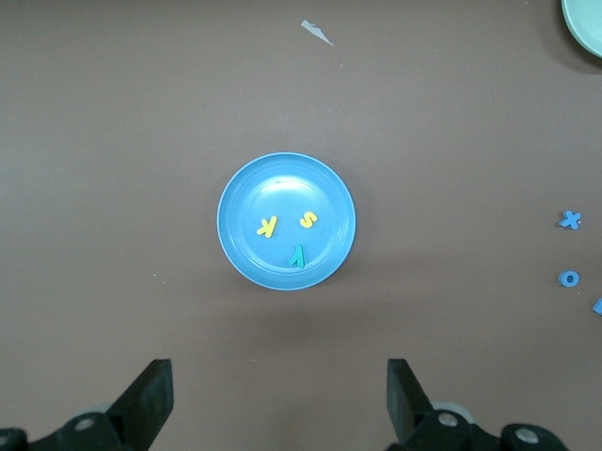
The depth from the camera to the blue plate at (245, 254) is 53.5 centimeters.
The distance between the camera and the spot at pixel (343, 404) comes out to 56.9 centimeters.
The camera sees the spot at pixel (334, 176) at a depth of 51.1 centimeters.
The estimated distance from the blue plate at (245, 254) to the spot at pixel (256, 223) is 4.8 centimeters.
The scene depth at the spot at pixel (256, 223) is 53.5 centimeters.
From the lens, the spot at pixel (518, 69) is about 51.5 centimeters away.
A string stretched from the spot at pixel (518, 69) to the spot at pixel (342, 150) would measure 27.5 centimeters.
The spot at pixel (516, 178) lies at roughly 53.0 centimeters from the camera.
